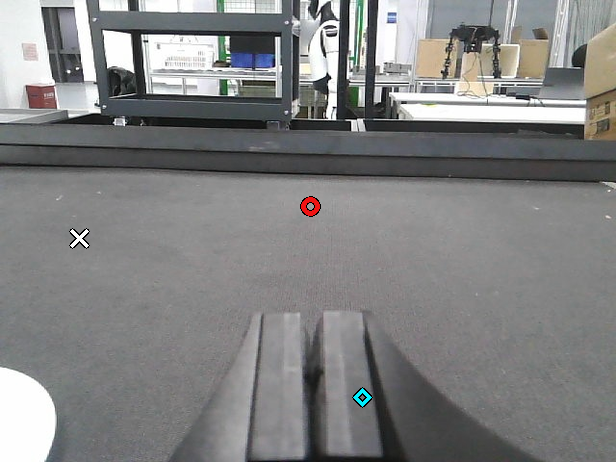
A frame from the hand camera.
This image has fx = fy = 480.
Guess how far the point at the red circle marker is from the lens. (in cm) About 75.0cm
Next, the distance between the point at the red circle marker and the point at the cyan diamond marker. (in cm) About 67.0cm
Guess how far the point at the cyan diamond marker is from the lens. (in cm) About 8.1cm
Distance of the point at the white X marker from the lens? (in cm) About 61.3cm
